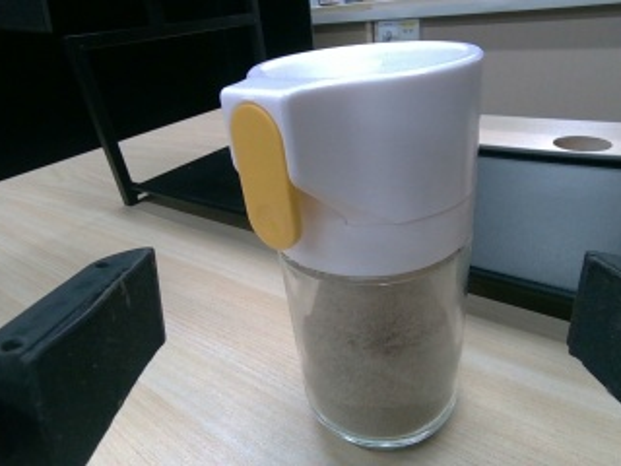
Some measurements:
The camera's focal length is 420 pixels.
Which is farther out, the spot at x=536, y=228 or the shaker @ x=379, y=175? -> The spot at x=536, y=228 sits farther back.
